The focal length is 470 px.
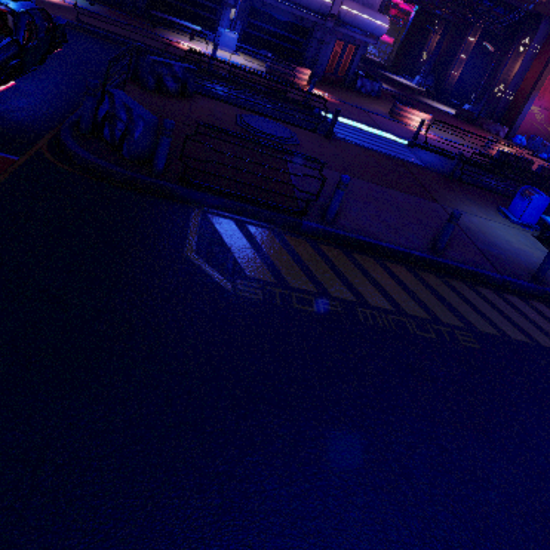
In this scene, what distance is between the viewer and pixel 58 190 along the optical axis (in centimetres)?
785

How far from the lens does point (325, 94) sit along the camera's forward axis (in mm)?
23389

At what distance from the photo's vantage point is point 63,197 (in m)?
7.72

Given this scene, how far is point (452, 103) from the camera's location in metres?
41.8

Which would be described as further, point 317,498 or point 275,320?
point 275,320

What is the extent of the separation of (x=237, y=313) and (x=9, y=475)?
324cm

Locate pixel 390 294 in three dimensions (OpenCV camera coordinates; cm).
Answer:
(214, 32, 867)

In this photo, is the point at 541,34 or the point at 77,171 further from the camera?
the point at 541,34

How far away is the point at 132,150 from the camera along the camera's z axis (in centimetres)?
913

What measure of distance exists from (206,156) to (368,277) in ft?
15.5

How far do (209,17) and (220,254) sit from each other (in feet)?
72.5

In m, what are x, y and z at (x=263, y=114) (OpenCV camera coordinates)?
(-0.38, -5.44, 15.55)

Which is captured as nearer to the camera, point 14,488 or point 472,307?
point 14,488

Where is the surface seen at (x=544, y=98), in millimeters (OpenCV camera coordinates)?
(20984, -13728, 34124)

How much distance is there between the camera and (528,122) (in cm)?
3513

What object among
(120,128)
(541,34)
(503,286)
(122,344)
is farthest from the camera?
(541,34)

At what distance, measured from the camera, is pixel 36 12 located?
10582 mm

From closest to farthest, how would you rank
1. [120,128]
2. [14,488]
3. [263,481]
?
1. [14,488]
2. [263,481]
3. [120,128]

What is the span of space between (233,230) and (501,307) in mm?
5829

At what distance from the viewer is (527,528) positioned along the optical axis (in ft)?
17.5

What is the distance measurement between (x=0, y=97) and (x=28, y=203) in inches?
177

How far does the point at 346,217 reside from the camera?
10536 millimetres

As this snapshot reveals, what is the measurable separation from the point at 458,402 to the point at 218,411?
3506 millimetres
